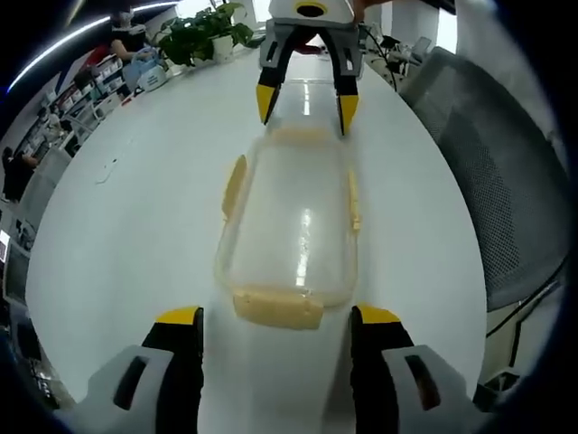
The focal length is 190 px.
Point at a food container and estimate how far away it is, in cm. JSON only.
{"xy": [285, 261], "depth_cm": 14.8}
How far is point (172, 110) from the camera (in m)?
0.33
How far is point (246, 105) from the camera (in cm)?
28.3
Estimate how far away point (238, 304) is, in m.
0.13
